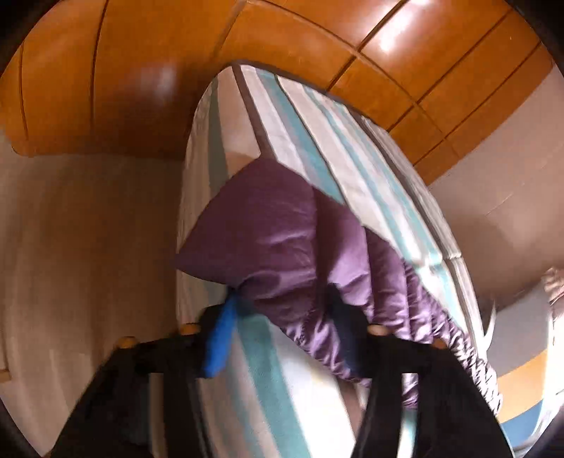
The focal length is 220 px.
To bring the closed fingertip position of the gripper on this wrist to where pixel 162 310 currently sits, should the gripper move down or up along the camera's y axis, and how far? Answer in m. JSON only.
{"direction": "down", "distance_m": 0.182}

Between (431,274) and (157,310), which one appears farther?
(157,310)

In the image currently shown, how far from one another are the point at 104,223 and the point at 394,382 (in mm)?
784

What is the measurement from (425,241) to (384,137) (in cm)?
33.8

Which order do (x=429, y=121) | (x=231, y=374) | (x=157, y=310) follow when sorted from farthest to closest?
(x=429, y=121) > (x=157, y=310) > (x=231, y=374)

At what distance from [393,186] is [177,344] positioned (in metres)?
0.346

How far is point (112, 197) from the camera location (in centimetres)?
57.8

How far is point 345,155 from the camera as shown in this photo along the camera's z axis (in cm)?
27.5

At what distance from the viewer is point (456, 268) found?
301 mm

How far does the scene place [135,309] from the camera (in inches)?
18.89

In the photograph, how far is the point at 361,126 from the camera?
16.42 inches

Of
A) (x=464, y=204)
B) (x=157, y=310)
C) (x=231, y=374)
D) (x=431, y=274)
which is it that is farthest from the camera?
(x=464, y=204)

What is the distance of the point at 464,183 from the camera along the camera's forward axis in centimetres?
105.8

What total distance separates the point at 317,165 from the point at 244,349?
0.633ft

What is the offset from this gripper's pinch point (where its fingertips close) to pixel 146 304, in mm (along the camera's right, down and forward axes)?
(-382, 165, 374)

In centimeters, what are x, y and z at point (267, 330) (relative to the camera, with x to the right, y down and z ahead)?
(-0.8, 5.1, 10.7)

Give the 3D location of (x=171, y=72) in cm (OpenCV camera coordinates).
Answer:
(-32.2, -47.7, 43.8)

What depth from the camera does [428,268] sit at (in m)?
0.232

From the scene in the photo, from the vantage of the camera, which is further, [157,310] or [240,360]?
[157,310]

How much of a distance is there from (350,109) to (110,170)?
85.1cm

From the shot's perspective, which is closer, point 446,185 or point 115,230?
point 115,230

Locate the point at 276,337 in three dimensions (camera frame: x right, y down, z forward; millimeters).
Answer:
(-3, 55, 107)

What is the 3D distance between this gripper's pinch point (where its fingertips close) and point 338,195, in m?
0.125

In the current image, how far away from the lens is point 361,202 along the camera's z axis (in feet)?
0.731

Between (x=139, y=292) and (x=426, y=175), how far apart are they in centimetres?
164.7

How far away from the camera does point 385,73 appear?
1.776ft

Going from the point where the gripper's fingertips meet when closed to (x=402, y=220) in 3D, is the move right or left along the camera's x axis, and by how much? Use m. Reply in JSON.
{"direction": "right", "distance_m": 0.161}
